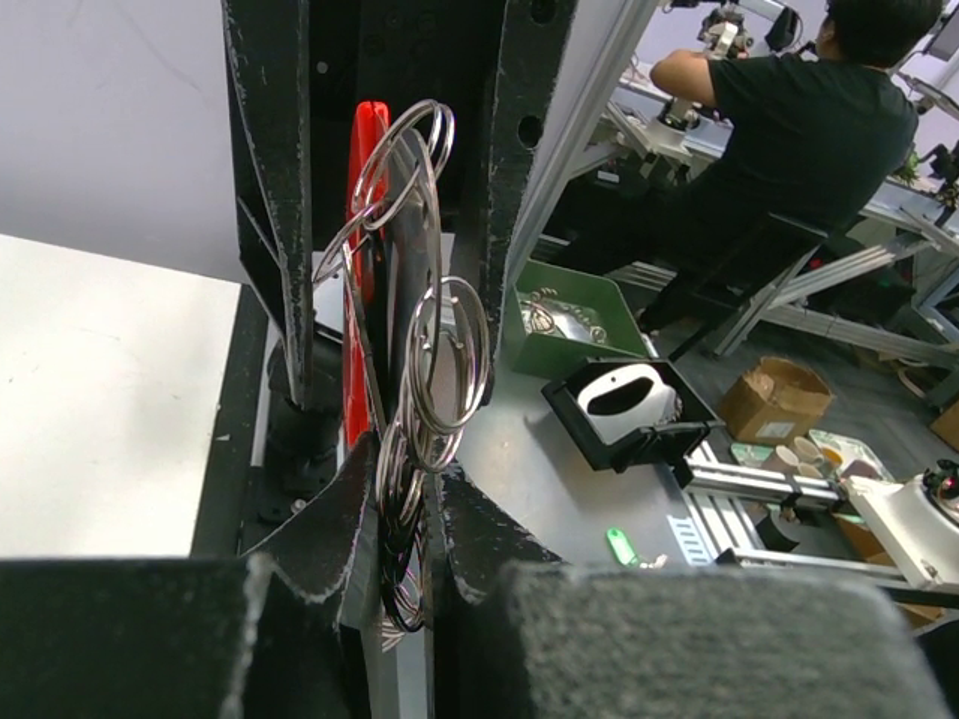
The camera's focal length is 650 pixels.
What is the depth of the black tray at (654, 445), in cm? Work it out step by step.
Real span ≈ 18.2 cm
Opposite edges: (598, 360), (684, 485)
Span in the image = sqrt((684 - 598)^2 + (485 - 360)^2) = 152 px
Depth = focal length * real span / span in the image = 650 * 18.2 / 152 = 77.8 cm
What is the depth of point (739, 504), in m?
0.797
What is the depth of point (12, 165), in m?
0.725
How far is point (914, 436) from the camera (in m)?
2.911
